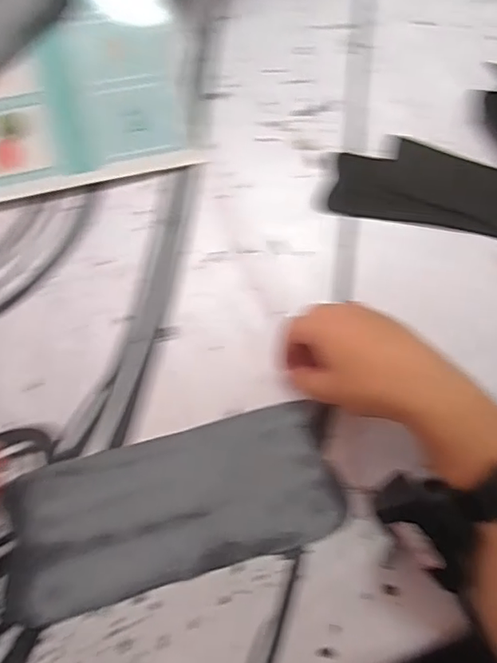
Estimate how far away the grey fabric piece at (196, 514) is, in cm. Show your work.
Edges: (6, 572), (343, 484)
True span ~ 24.0 cm
Apparent span = sqrt((343 - 6)**2 + (572 - 484)**2) = 348 px
Focal length ~ 550 px
Depth = focal length * true span / apparent span = 550 * 24.0 / 348 = 37.9 cm
